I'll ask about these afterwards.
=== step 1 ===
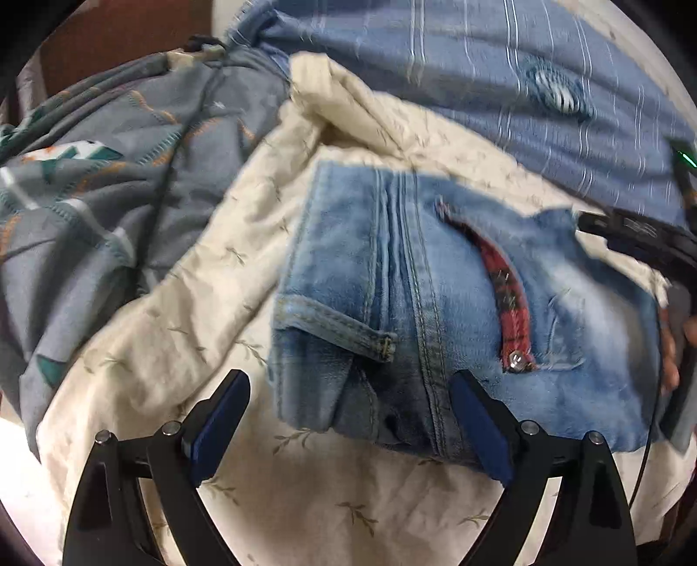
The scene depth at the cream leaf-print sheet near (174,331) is 113 millimeters.
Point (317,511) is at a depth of 94 millimeters.
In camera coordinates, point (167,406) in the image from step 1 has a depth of 100 millimeters.
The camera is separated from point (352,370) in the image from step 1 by 95 millimeters.
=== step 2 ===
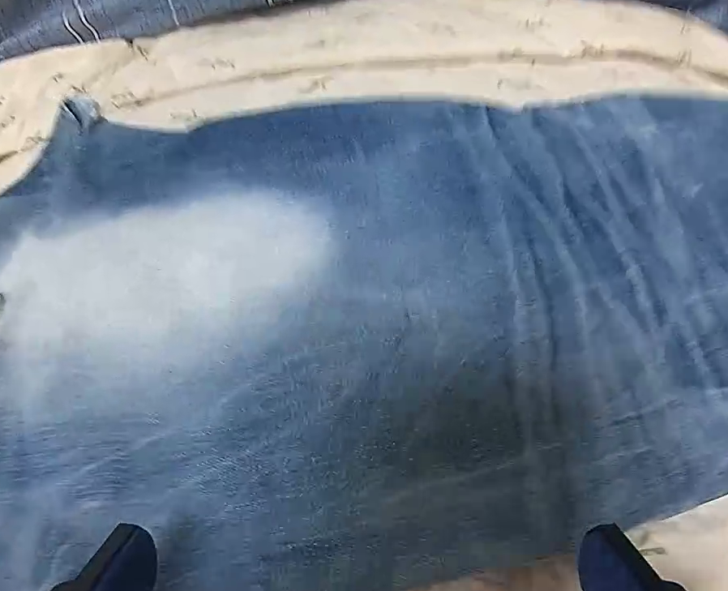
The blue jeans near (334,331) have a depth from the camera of 152 millimeters.
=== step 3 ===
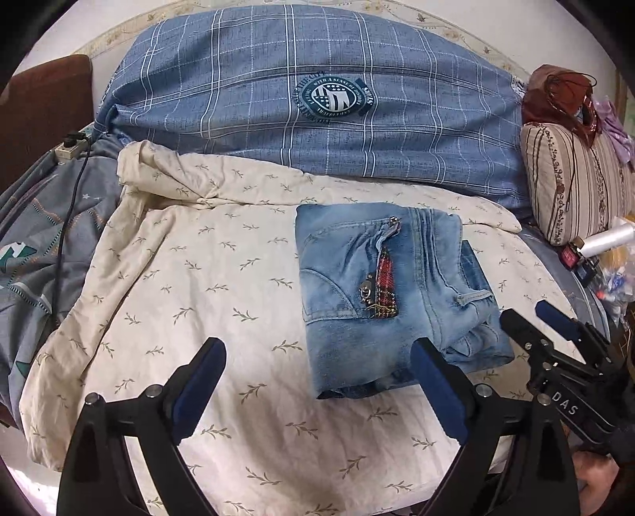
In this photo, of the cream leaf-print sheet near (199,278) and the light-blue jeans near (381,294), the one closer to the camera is the light-blue jeans.
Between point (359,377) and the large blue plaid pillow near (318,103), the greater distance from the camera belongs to the large blue plaid pillow near (318,103).
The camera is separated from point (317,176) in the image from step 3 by 439 millimeters.
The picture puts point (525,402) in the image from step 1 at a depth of 96 millimeters.
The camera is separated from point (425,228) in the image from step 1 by 138 millimeters.
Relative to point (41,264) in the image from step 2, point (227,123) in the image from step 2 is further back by 45 millimeters.
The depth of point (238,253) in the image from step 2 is 171 millimeters.
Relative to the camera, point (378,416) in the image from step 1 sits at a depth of 93 millimeters.
